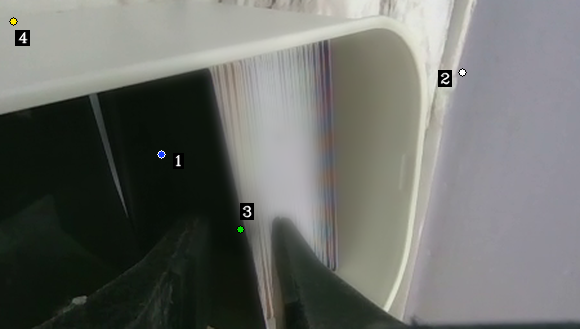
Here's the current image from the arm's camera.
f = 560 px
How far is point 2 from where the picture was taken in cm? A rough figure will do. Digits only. 39
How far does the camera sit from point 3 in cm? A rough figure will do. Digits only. 14
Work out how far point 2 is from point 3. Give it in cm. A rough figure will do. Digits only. 29
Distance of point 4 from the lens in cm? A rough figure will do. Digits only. 14
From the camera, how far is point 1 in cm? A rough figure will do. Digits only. 15
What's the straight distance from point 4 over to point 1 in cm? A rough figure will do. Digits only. 5
